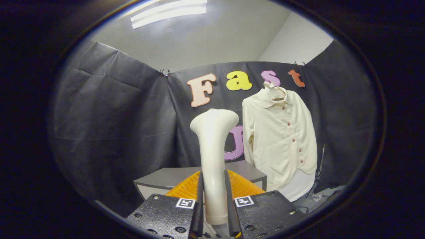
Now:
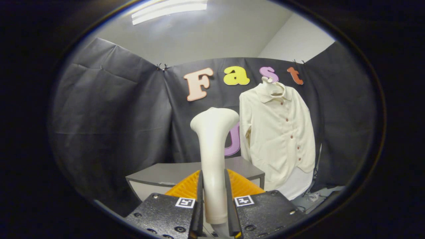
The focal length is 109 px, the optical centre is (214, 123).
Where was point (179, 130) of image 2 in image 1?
[184, 135]
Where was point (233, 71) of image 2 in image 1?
[235, 76]
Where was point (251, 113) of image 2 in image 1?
[254, 119]
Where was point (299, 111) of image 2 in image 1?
[301, 115]
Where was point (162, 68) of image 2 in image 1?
[166, 74]
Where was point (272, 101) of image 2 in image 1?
[273, 106]
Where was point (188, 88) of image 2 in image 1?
[191, 94]
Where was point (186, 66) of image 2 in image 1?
[189, 71]
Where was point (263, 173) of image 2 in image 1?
[265, 176]
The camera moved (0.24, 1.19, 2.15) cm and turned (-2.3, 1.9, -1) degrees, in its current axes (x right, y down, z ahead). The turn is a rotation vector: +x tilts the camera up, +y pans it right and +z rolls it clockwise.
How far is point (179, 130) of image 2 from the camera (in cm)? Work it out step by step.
Same point in image 1: (184, 135)
Lens distortion: small
Corrected for the turn = (184, 135) rotated by (2.3, -1.9, 1) degrees = (180, 130)
Parallax in x = 180 - 179 = 1 px, too small to triangulate
Estimated depth ≈ 81.4 cm
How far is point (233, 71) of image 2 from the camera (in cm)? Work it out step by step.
Same point in image 1: (235, 76)
Lens distortion: too large to triangulate
Estimated depth ≈ 89.5 cm
